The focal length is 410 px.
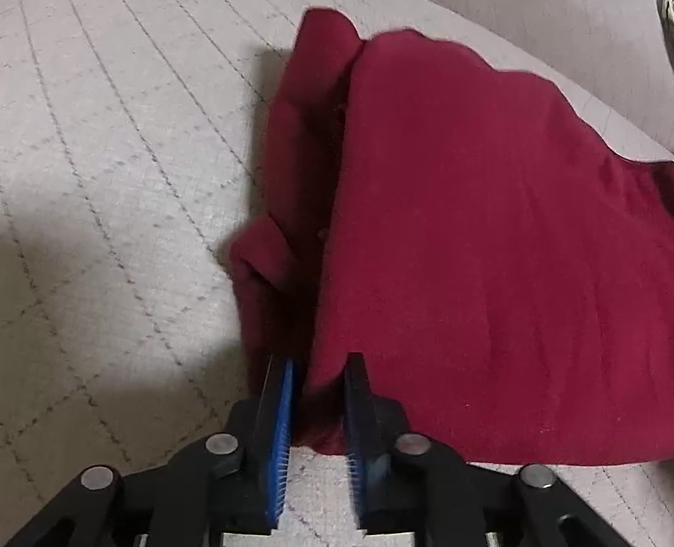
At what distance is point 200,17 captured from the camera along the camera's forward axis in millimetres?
210

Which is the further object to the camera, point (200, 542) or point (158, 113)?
point (158, 113)

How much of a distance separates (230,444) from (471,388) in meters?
0.099

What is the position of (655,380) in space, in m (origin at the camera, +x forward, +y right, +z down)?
(0.204, 0.210, 0.072)

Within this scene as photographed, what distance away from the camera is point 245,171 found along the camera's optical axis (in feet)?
0.565

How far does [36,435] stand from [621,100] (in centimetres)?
72.9

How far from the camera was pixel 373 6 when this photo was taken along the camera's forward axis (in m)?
0.300

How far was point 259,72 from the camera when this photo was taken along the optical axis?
205 millimetres

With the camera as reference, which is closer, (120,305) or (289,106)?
(120,305)

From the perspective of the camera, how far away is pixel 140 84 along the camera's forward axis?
0.172 meters

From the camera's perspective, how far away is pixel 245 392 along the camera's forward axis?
0.437 ft

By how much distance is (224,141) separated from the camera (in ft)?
0.574

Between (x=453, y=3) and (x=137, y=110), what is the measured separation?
406 millimetres

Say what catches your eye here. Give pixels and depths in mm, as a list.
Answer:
- red garment (503,250): 171 mm
- quilted bed (38,157): 136 mm

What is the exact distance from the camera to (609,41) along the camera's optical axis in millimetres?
408

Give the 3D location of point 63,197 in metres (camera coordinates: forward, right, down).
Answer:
(0.134, -0.108, -0.029)

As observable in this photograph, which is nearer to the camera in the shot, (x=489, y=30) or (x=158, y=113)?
(x=158, y=113)

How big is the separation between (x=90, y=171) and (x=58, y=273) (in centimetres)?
4.7
